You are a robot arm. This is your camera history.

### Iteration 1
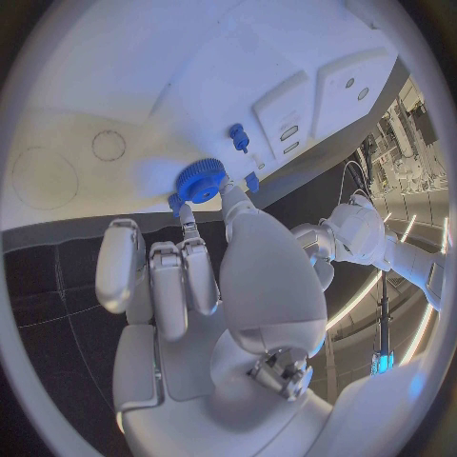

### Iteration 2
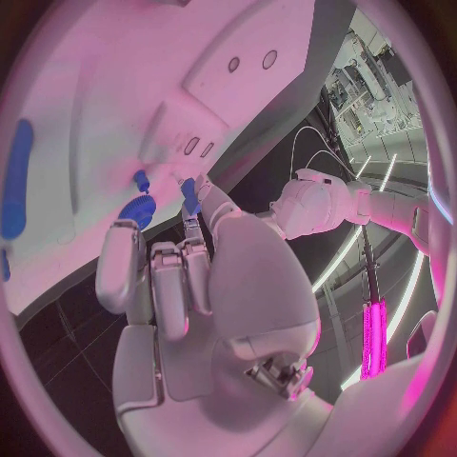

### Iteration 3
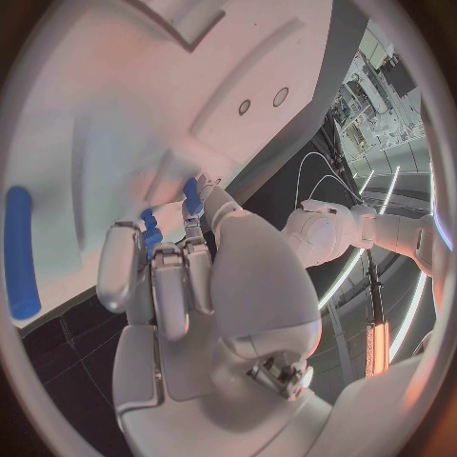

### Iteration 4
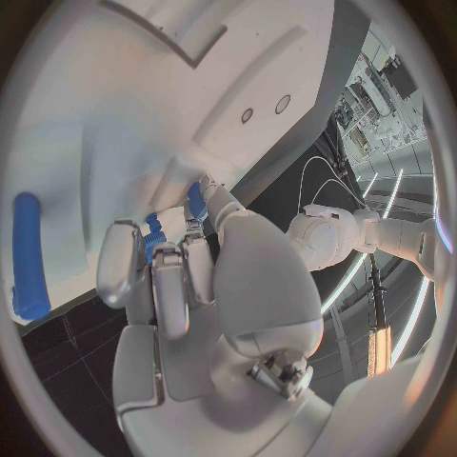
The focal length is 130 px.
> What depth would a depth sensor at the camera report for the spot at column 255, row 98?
Its depth is about 0.078 m.
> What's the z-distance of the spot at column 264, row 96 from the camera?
The spot at column 264, row 96 sits about 0.081 m away.
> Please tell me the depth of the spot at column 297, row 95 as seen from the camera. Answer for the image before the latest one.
It's 0.114 m away.
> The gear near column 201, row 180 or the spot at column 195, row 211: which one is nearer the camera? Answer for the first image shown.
The gear near column 201, row 180, I think.
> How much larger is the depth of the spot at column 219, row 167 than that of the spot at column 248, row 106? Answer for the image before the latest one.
The spot at column 219, row 167 is 0.065 m farther back.
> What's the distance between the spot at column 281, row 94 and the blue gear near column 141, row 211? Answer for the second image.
Around 0.279 m.
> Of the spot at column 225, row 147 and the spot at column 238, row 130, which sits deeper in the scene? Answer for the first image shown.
It's the spot at column 225, row 147.
